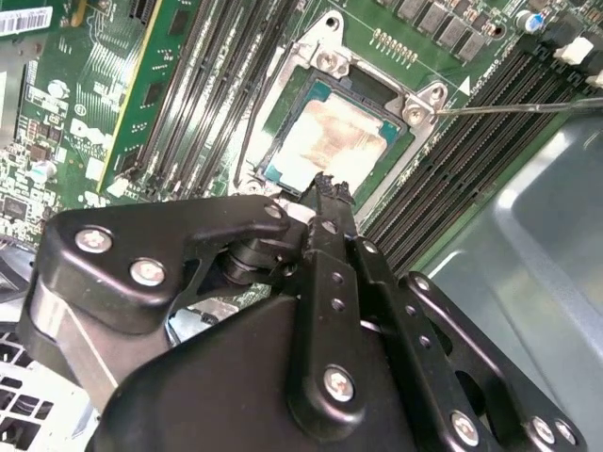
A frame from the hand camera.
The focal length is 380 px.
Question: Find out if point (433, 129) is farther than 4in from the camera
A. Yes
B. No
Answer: A.

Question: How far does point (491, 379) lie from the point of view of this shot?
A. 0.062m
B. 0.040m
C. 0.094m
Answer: C.

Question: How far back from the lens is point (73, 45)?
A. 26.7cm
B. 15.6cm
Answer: B.

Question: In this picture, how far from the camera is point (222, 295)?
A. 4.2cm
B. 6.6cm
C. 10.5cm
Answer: C.

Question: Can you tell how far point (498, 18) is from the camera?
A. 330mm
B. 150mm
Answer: B.

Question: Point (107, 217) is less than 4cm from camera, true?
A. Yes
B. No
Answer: B.

